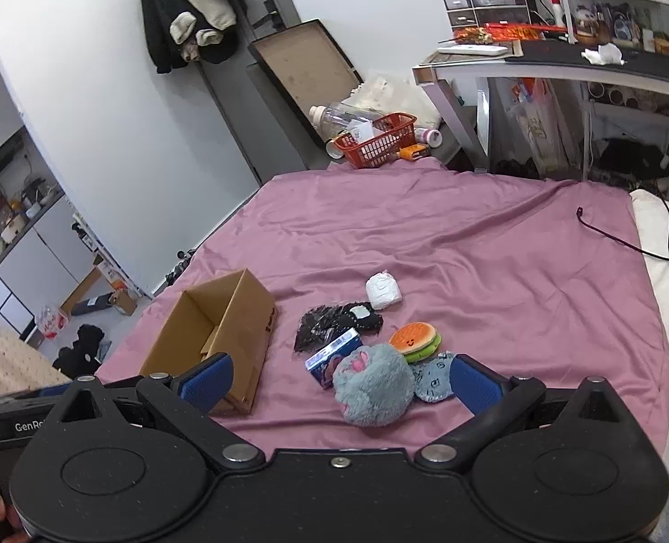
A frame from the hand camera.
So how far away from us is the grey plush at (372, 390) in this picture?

31.0 cm.

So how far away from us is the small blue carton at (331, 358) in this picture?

36.9 cm.

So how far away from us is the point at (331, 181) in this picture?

77.1 cm.

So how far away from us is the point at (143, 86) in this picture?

126.5 cm.

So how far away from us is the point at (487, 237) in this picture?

46.9 cm.

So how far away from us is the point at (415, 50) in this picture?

89.5 cm.

